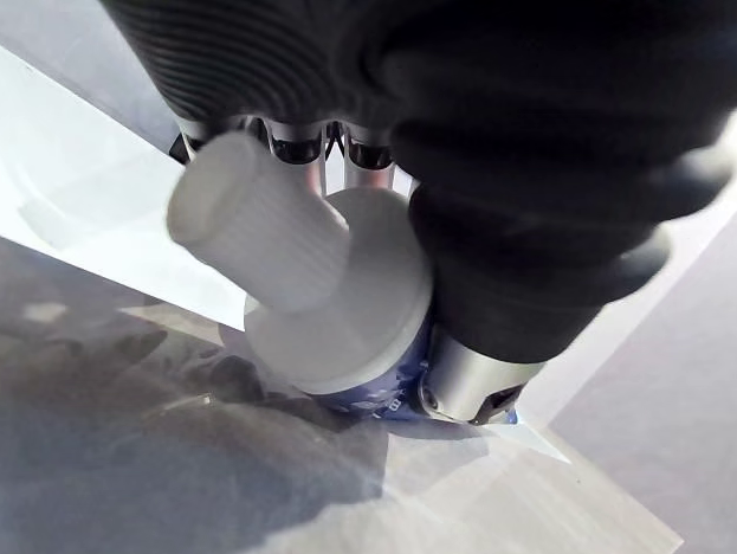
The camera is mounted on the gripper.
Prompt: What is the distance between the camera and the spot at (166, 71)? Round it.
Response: Around 6 cm

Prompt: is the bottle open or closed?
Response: it's closed, with its white cap on.

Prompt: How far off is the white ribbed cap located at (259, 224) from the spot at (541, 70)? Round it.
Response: Around 5 cm

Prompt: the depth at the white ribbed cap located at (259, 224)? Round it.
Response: Around 7 cm

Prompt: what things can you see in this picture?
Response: black and silver gripper, bottle with white cap, pale surface

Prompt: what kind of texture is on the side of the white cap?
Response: it has fine ridges running along its side.

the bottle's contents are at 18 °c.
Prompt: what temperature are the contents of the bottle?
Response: the bottle's contents are at 18 °c.

